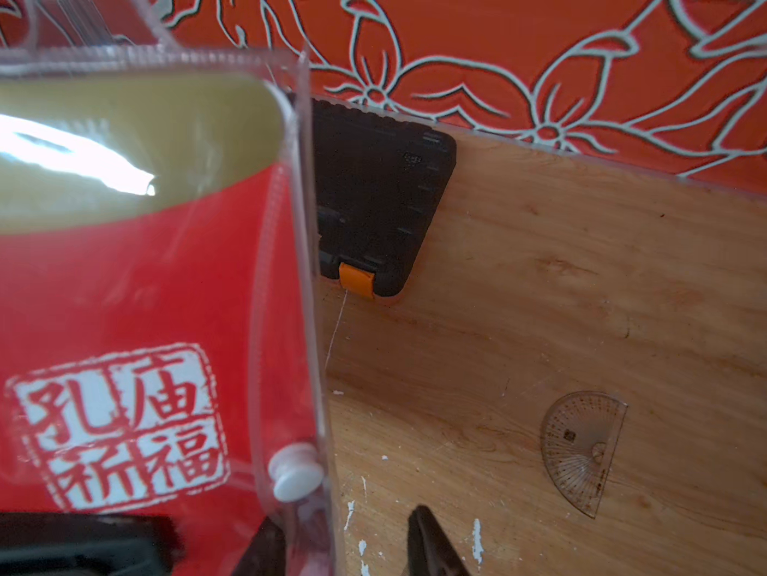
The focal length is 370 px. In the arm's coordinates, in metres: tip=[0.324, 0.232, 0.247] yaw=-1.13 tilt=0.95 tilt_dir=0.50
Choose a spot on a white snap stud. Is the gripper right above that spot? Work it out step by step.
White snap stud: at (297, 471)
Spot straight below the gripper: (373, 528)
Gap right in the picture: about -0.012 m
Gap up in the picture: about 0.011 m
Picture right, in the arm's axes = (cos(yaw), sin(yaw)) = (cos(-1.13), sin(-1.13)) = (0.427, -0.904)
Picture up, in the arm's axes = (-sin(yaw), cos(yaw)) = (0.904, 0.427)
Move = gap right * picture right + gap up * picture up = -0.012 * (0.427, -0.904) + 0.011 * (0.904, 0.427) = (0.005, 0.016) m
Goal = tip + move = (0.324, 0.232) + (0.005, 0.016) = (0.329, 0.248) m
Distance to move = sqrt(0.005^2 + 0.016^2) = 0.017 m
Lined up (within 0.02 m)? 0.017 < 0.02, so yes
